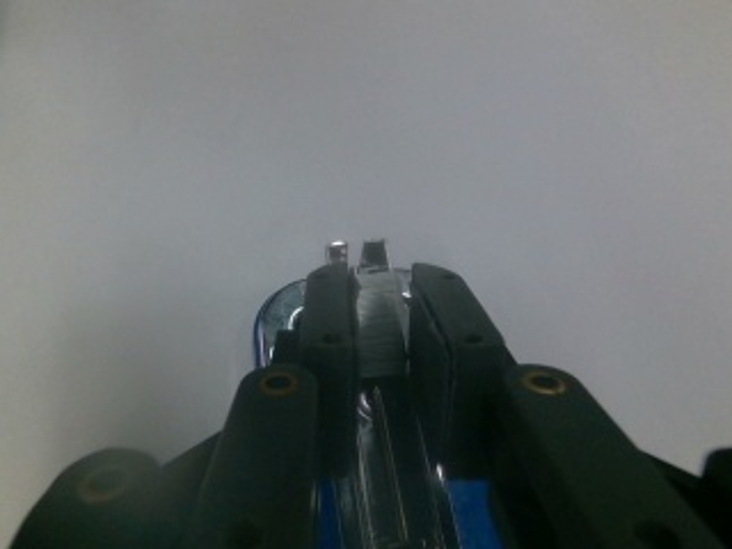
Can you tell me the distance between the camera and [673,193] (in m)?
0.183

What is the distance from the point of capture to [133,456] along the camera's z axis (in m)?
0.061

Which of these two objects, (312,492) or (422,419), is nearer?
(312,492)

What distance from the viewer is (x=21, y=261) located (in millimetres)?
154

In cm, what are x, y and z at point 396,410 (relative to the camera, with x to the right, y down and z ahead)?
(0.5, 2.4, 8.9)

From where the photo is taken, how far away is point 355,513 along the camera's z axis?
0.082 m

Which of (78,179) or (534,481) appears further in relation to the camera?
(78,179)

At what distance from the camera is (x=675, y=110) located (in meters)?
0.203

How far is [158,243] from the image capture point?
0.160m

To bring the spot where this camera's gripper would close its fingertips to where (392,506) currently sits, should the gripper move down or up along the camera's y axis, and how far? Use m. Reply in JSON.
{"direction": "down", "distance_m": 0.030}

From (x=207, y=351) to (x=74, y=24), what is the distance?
168 millimetres

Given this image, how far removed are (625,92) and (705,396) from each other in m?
0.123

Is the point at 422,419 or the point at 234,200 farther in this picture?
the point at 234,200

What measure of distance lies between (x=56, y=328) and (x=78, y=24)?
145mm

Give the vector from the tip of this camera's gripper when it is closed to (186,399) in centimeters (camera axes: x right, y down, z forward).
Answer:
(-5.3, 2.7, 2.5)

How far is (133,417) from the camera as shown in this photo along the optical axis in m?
0.134

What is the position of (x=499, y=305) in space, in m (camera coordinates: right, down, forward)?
(0.041, 0.010, 0.158)

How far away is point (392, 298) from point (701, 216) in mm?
138

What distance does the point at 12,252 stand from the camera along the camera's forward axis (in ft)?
0.509

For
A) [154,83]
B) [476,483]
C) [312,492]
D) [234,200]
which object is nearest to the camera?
[312,492]

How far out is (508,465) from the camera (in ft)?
0.231

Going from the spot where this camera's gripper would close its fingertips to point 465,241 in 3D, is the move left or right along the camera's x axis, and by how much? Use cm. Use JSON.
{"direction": "right", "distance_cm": 3.1}

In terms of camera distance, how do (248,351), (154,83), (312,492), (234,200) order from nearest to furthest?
1. (312,492)
2. (248,351)
3. (234,200)
4. (154,83)

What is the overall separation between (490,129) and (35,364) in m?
0.174

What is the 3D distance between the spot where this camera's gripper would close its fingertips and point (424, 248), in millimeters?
58

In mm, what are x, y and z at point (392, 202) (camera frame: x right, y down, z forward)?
(9, -25, 173)

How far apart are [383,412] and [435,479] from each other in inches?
0.55
